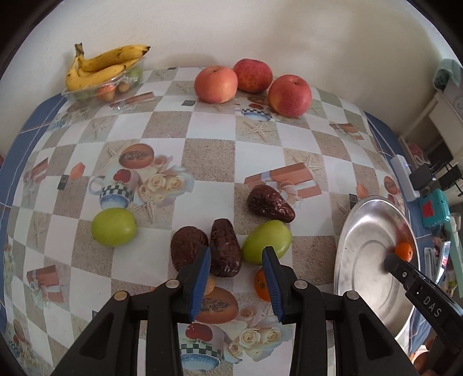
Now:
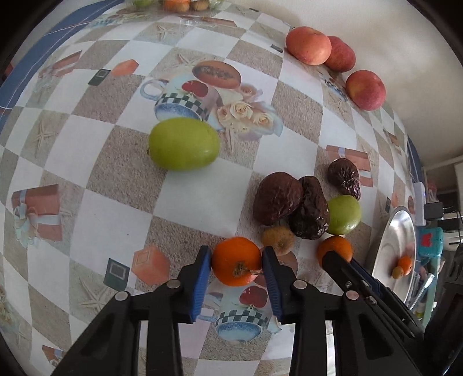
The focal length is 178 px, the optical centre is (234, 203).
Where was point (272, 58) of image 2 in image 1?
[180, 118]
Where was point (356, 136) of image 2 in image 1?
[283, 151]
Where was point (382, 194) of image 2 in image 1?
[340, 194]
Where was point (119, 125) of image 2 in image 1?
[82, 219]
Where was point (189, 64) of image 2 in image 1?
[116, 155]
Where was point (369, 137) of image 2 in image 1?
[305, 143]
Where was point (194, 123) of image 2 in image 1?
[112, 212]
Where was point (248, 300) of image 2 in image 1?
[194, 335]
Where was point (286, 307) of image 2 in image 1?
on the gripper
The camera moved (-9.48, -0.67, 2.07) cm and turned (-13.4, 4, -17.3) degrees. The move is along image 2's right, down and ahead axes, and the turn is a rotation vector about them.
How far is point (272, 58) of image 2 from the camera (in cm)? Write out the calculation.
Match in image 1: (180, 118)
Lens distortion: too large to triangulate
Depth ≈ 17.5 cm
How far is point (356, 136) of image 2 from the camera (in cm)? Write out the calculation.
Match in image 1: (283, 151)
Lens distortion: too large to triangulate
Depth ≈ 20.0 cm
